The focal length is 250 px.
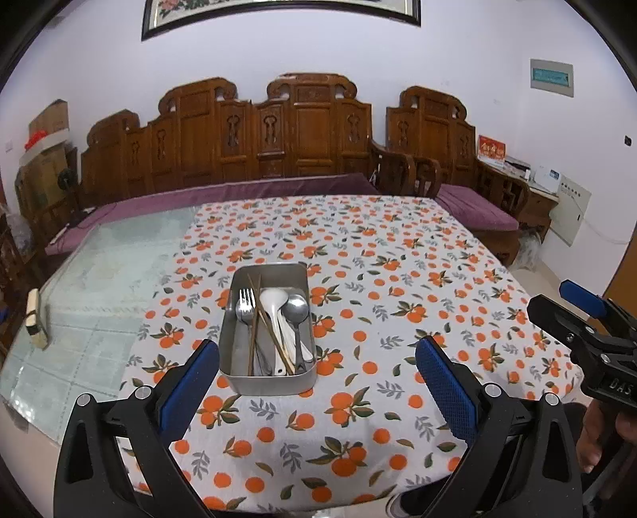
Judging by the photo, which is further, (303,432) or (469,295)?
(469,295)

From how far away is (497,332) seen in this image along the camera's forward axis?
13.87 inches

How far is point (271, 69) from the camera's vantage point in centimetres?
105.4

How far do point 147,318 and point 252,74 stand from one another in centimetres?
142.2

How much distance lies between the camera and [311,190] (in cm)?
117.4

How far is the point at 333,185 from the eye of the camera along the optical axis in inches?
48.32

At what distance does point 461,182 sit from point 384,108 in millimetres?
734

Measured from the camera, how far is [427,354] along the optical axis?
0.098 m

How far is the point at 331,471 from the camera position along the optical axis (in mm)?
205

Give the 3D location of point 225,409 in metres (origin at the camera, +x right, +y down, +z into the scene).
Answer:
(-0.118, 0.175, 0.260)

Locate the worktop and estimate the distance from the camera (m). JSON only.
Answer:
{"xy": [398, 279], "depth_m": 0.471}

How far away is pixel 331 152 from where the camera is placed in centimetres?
130.7

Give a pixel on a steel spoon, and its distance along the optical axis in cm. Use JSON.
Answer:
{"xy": [297, 309], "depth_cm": 38.0}

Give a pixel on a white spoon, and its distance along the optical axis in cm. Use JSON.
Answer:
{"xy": [274, 305], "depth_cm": 37.8}

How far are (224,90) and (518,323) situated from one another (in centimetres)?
166.2

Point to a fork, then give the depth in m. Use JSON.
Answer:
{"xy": [245, 305], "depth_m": 0.381}

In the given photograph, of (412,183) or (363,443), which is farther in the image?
(412,183)

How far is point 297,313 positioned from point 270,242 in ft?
0.807

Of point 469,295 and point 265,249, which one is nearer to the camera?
point 469,295

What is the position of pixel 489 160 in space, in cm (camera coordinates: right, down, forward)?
(127.4, -81.8, 134.9)

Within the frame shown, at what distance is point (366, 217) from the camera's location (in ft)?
2.251
